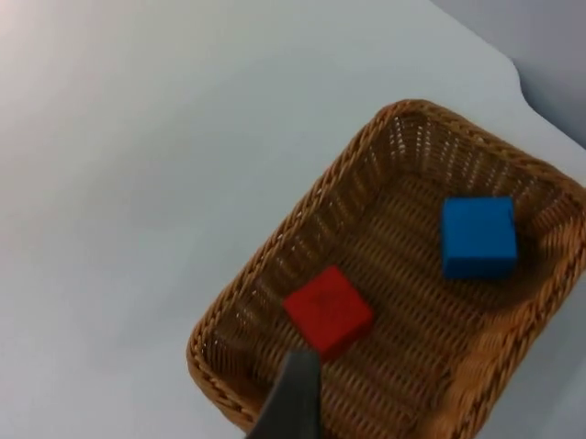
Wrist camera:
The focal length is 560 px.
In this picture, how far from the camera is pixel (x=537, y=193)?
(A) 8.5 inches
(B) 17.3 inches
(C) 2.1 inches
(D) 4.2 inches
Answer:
(B)
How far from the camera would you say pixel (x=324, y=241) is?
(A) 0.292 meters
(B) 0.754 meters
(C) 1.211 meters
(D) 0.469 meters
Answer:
(D)
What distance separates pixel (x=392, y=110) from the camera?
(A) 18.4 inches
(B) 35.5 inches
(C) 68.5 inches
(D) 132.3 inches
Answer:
(A)
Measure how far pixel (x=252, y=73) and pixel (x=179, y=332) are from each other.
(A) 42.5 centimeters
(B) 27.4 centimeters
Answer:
(B)
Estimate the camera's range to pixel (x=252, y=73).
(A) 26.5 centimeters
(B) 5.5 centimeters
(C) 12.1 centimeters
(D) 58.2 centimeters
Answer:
(D)
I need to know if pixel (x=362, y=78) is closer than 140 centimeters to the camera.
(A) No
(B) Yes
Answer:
(B)
